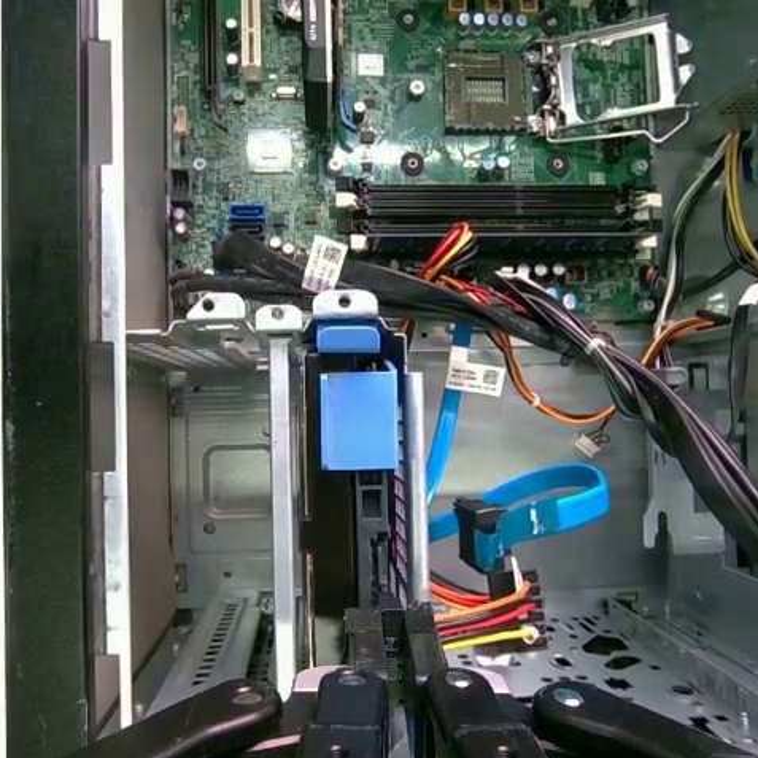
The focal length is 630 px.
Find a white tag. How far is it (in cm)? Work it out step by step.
Position in the image: (326, 261)
Opposite edges: (316, 291), (331, 241)
Size in pixels = √((331 − 316)² + (291 − 241)²) = 52 px
Real size ≈ 2.0 cm
Depth = focal length × real size / size in pixels = 630 × 2.0 / 52 = 24.2 cm
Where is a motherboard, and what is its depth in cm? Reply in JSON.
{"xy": [367, 126], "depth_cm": 31.4}
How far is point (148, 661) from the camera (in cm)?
23.8
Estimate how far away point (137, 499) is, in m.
0.245
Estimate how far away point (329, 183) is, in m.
0.312
